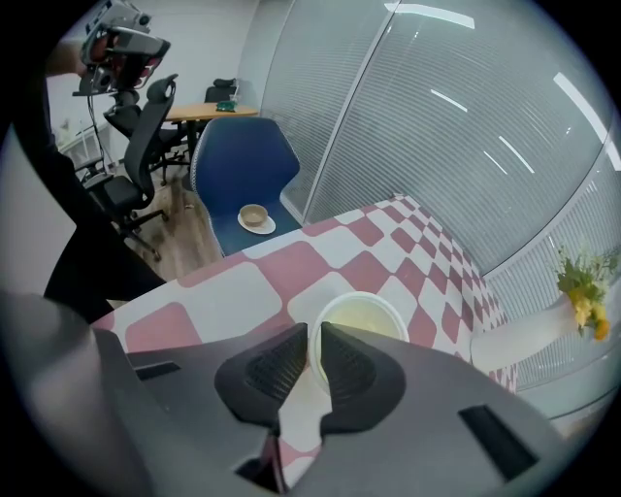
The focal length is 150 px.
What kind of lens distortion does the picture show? Strong fisheye curving, with dark corners.
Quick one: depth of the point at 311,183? Roughly 114.2 centimetres.
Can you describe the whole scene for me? A dark gripper reaches over a table covered in a pink-and-white checked pattern, with a pale round container between its jaws and a white vase of yellow flowers to the right. Beyond the table is a blue chair with a small brown bowl and a white saucer on its seat. Black office chairs, a wooden table and a glass partition with blinds fill the background, and a person in dark clothes is partly visible on the left.
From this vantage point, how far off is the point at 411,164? It's about 59.4 centimetres away.
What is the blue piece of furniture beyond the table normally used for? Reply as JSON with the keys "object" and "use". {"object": "blue chair", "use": "sitting on"}
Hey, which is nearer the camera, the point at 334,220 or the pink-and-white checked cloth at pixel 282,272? Looks like the pink-and-white checked cloth at pixel 282,272.
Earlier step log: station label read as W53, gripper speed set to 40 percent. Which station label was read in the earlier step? The station label was read as W53.
